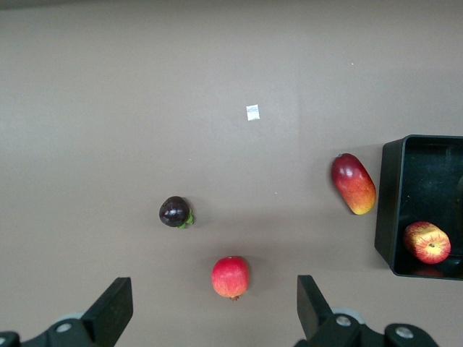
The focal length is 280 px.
If the image were displayed upside down on a monitor, which of the dark fruit at 176,215 or the pomegranate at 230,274 would a viewer see further up the screen?
Answer:
the pomegranate
Suppose the left side of the image were blacked out. Would the apple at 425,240 be hidden?
Answer:
no
If the photo is rotated 180 degrees, on which side of the dark fruit at 176,215 does the apple appear, left or right?
Answer:
left
